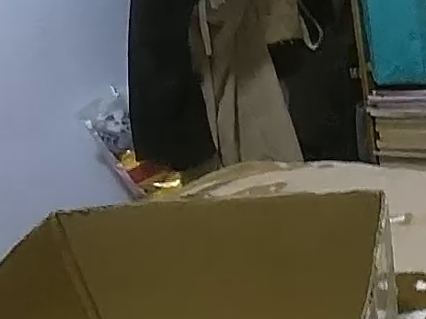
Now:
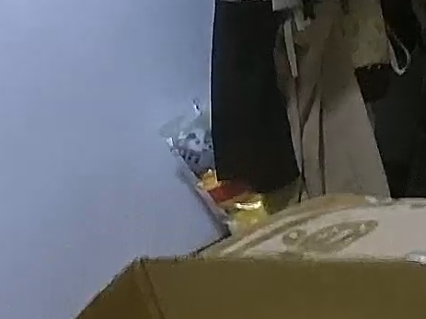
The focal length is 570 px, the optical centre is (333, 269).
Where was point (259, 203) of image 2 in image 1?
[176, 181]
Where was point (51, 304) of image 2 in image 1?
out of view
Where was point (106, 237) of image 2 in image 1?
[29, 222]
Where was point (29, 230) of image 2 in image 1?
out of view
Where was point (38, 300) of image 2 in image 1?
out of view
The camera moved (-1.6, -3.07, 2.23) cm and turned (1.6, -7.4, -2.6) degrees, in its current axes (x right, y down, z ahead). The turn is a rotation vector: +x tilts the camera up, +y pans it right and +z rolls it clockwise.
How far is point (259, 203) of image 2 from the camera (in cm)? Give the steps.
Match in image 1: (176, 181)
Lens distortion: too large to triangulate
Depth by eye ≈ 133.8 cm
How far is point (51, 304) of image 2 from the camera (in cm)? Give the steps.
Match in image 1: out of view, so can't triangulate
Depth by eye ≈ 124.0 cm
